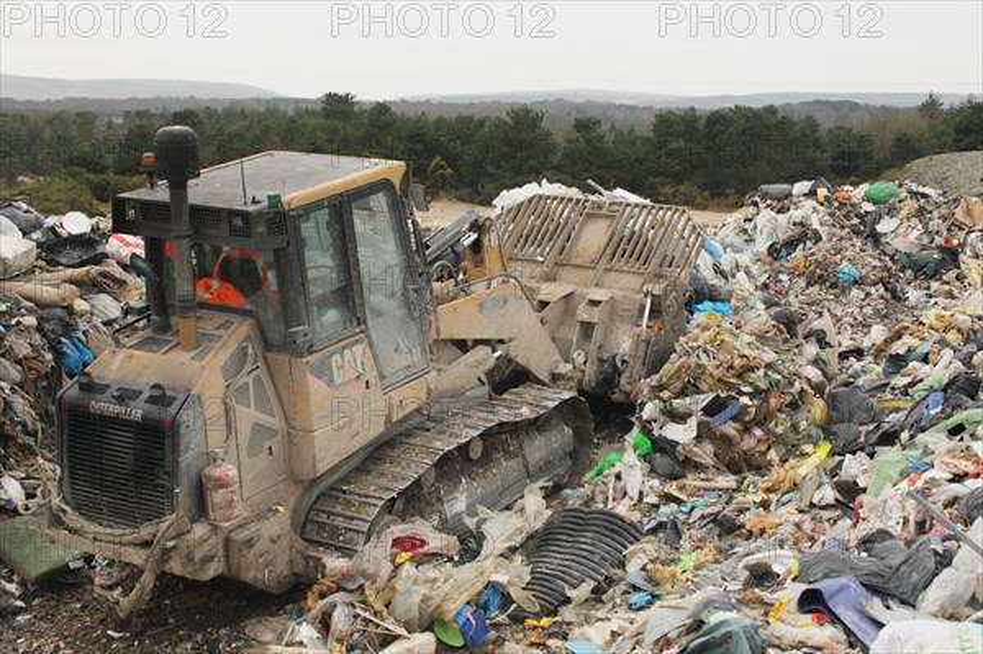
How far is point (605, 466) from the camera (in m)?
7.848
